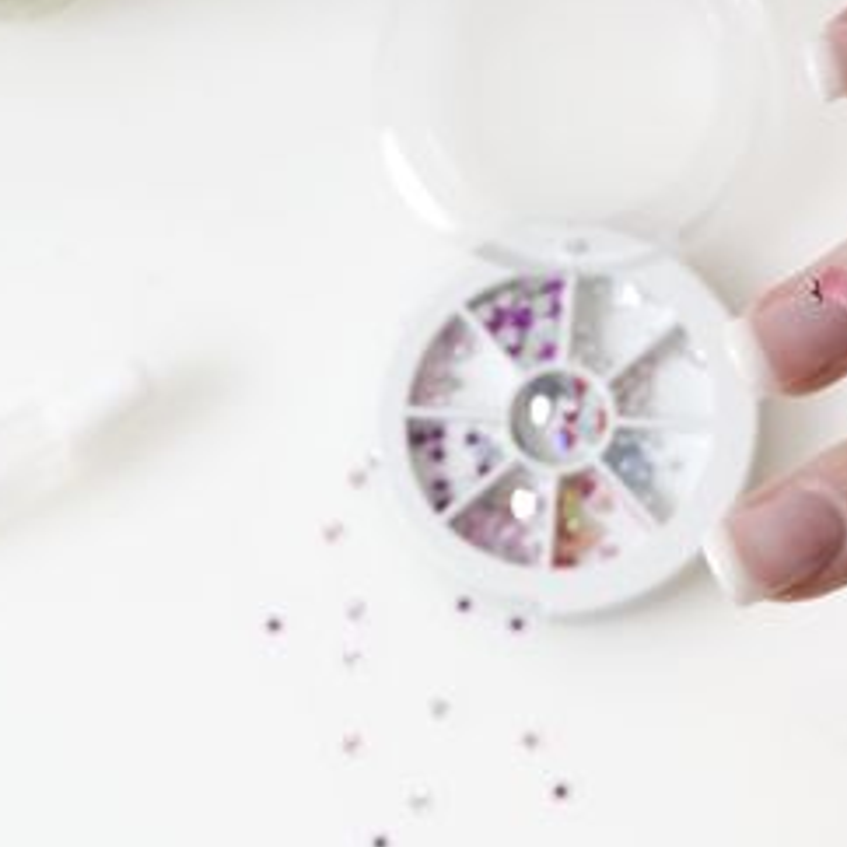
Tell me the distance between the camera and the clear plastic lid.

466 mm

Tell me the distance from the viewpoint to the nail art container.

449 mm

